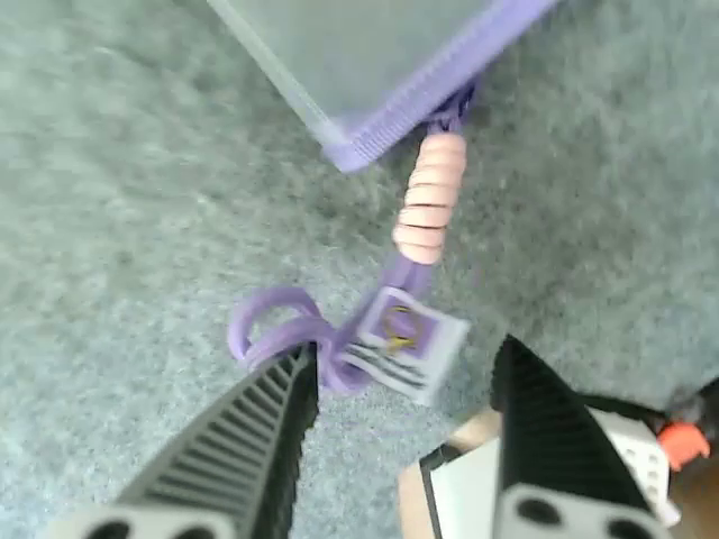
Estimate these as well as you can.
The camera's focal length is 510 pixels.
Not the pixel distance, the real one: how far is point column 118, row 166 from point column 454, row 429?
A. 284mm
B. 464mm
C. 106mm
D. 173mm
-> D.
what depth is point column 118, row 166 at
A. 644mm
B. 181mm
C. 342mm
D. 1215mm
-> B.
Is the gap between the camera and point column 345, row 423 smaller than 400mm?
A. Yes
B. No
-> A.
